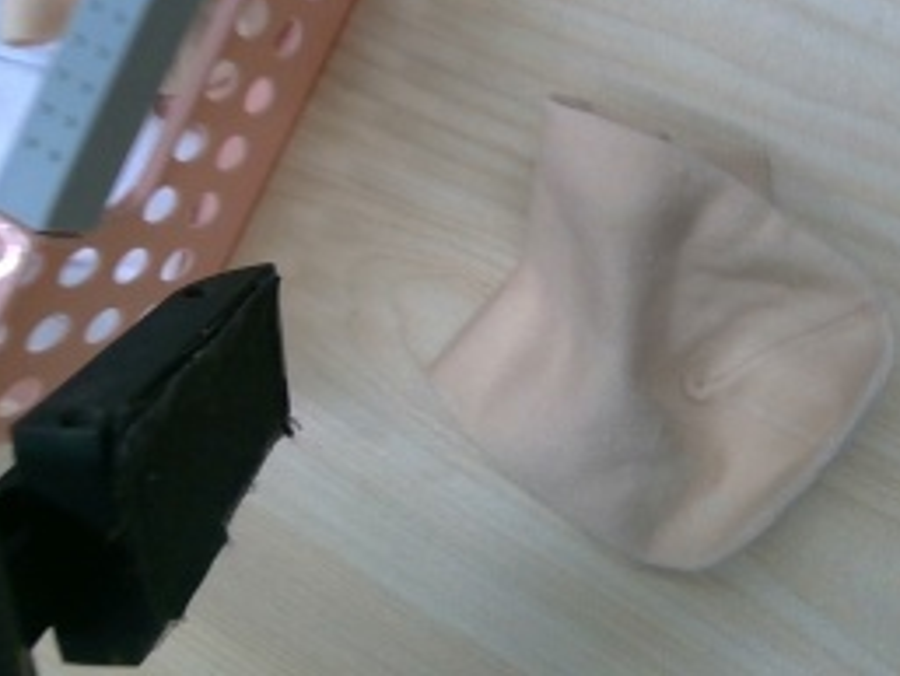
**For a 10 cm opening, is the peach cloth located at [677, 369] narrow enough? Yes or no?**
Yes.

**Work out how far the peach cloth located at [677, 369] is from the camera's viewpoint. (in centimeters) Digits only.**
17.7

